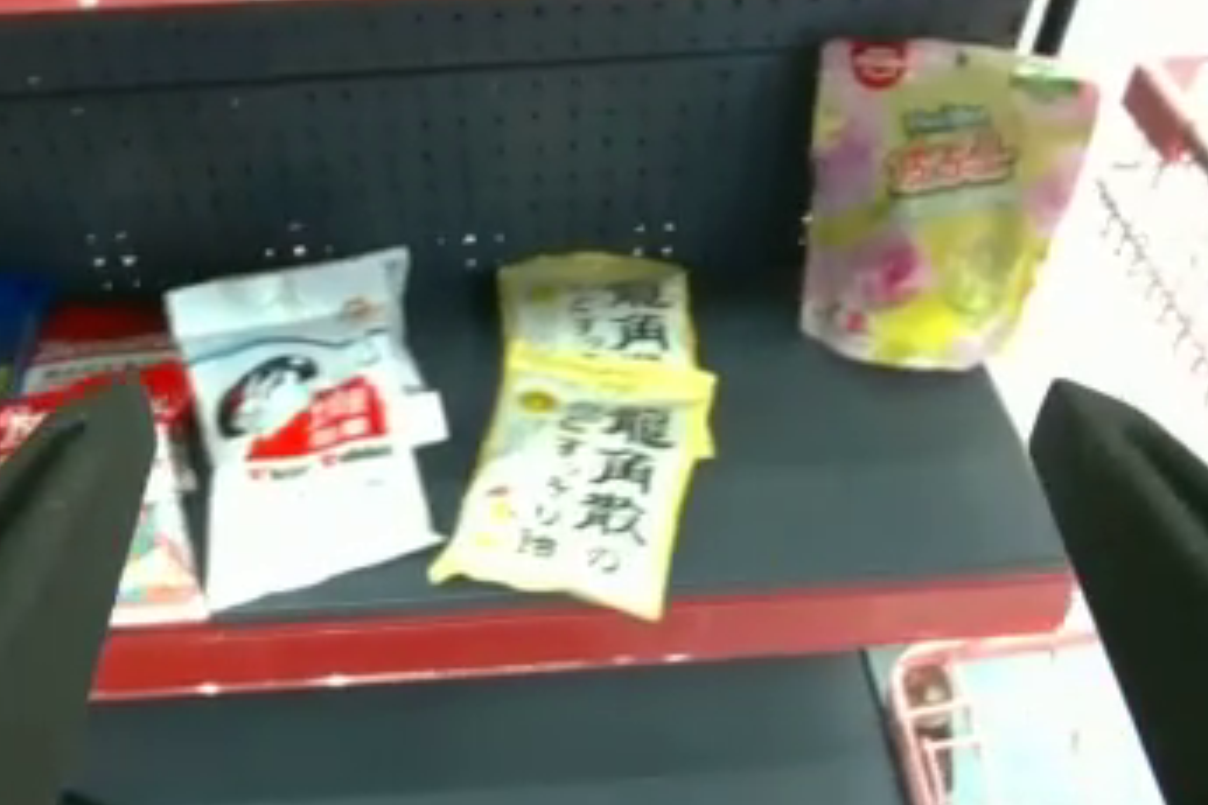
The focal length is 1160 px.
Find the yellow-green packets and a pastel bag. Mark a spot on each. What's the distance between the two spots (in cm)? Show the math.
Yellow-green packets: pixel (589, 456), depth ≈ 70.5 cm
Pastel bag: pixel (950, 194), depth ≈ 72.3 cm
Offset in the image plane ≈ 28.1 cm
Depth offset = 72.3 - 70.5 = 1.8 cm
Straight-line distance = sqrt(offset in the image plane^2 + depth offset^2) = sqrt(28.1^2 + 1.8^2) = 28.2 cm
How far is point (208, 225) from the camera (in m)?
0.81
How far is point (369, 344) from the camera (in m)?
0.74
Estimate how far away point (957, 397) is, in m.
0.78
